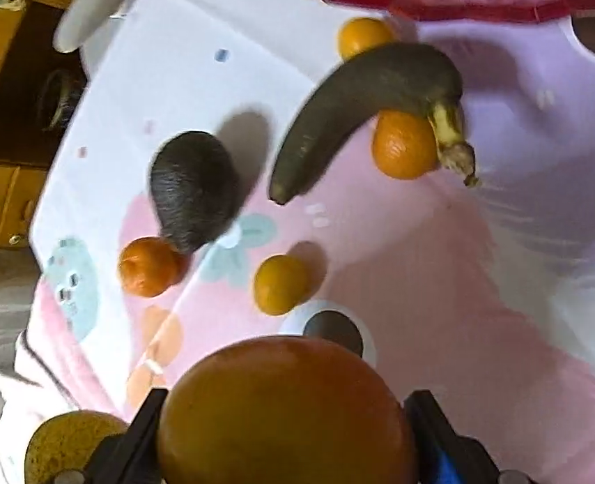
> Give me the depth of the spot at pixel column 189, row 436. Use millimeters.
Roughly 82 millimeters.
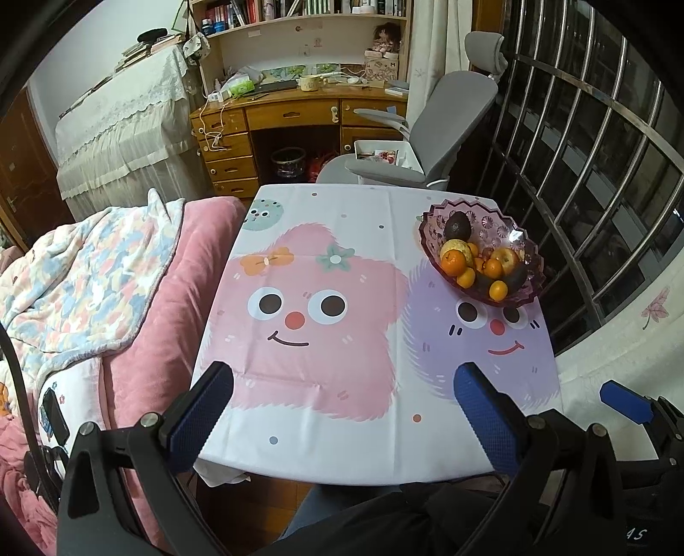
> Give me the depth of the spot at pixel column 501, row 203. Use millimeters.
Roughly 774 millimeters.
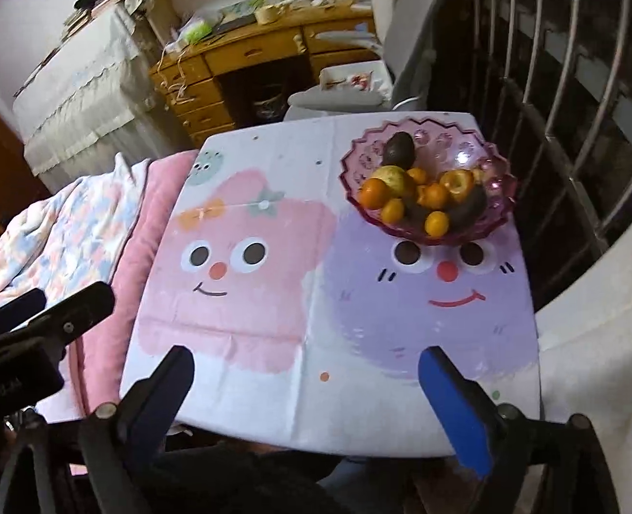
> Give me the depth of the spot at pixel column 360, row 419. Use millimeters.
Roughly 326 millimeters.
